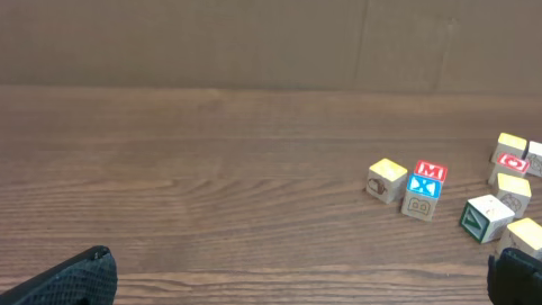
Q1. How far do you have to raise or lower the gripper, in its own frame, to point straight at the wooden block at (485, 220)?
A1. Down 14 cm

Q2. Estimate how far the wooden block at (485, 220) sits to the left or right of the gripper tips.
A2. Right 17 cm

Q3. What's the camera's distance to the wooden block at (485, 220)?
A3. Approx. 33 cm

